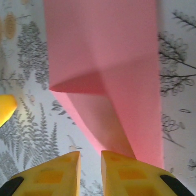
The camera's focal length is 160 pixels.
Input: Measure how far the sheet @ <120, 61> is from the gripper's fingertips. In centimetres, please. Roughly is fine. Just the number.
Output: 6
